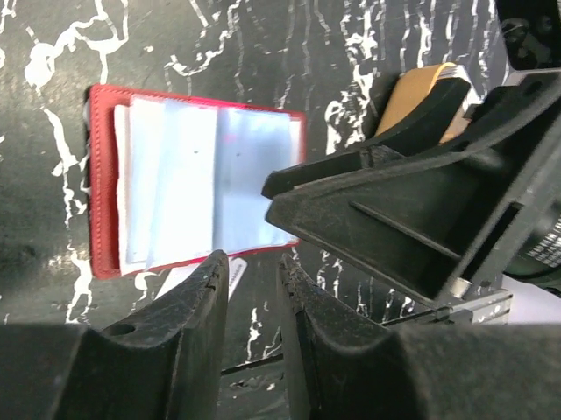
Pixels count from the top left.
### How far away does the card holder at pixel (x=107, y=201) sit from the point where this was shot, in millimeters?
197

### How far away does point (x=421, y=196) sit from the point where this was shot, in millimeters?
161

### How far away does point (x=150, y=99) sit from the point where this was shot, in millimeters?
194

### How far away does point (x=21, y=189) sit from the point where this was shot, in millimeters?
172

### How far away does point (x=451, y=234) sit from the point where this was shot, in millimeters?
163

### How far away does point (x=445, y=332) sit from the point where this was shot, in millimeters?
34

